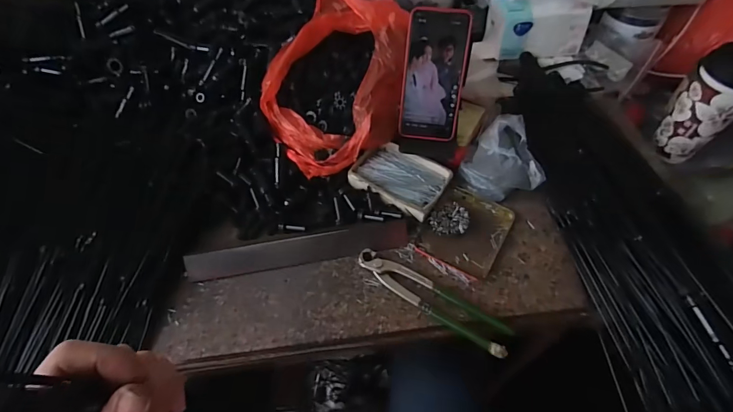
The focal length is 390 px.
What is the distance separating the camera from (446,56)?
0.504 m

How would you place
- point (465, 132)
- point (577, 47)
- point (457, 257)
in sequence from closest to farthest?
point (457, 257) → point (465, 132) → point (577, 47)

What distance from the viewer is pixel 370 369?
3.762ft

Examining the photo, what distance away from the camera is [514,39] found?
2.161 feet

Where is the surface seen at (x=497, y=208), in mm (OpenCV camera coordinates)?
(185, 4, 557)

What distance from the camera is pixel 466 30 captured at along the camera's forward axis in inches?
19.20

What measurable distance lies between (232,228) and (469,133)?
14.37 inches

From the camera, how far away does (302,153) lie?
56.7 centimetres

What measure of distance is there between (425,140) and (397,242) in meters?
0.152

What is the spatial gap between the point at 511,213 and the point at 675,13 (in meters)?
0.486

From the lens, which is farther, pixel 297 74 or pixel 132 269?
pixel 297 74

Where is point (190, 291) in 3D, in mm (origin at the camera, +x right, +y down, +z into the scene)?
(-224, 109, 501)

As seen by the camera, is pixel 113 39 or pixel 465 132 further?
pixel 113 39

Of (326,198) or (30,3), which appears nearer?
(326,198)

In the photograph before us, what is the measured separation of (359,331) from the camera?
0.468 m

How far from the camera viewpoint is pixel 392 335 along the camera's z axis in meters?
0.472

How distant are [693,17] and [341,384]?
1.133m

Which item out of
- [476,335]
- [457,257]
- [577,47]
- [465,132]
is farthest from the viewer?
[577,47]

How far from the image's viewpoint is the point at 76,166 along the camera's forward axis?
541 mm

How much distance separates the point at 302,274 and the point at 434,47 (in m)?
0.337

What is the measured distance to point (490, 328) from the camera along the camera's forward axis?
0.462 meters

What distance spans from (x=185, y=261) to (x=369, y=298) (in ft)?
0.781

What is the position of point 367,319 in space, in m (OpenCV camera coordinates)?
(0.002, 0.136, 0.474)
